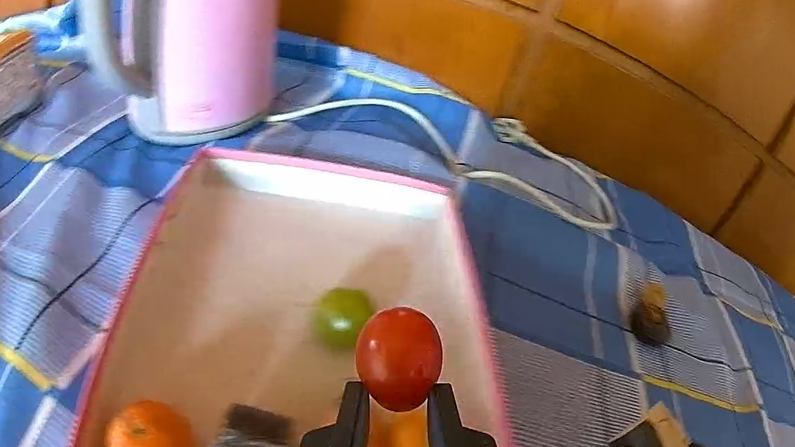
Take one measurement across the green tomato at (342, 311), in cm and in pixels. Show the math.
Real span ≈ 3.3 cm
Opposite edges: (324, 345), (355, 289)
Apparent span = √((355 − 324)² + (345 − 289)²) = 64 px
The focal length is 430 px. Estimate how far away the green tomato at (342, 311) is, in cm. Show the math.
Distance = focal length × real span / apparent span = 430 × 3.3 / 64 = 22.2 cm
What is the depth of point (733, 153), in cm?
43.5
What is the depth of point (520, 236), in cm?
34.1
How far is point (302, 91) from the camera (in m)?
0.435
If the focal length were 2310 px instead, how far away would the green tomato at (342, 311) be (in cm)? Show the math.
Distance = focal length × real span / apparent span = 2310 × 3.3 / 64 = 119.1 cm
